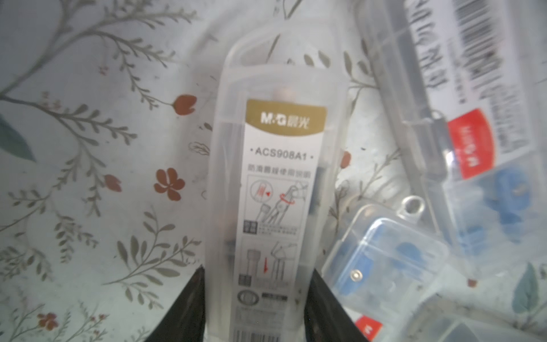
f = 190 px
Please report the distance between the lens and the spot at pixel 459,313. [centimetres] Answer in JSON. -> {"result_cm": 10.1}
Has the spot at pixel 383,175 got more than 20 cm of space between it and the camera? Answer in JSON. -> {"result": false}
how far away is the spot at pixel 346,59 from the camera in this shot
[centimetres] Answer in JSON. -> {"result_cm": 8.0}
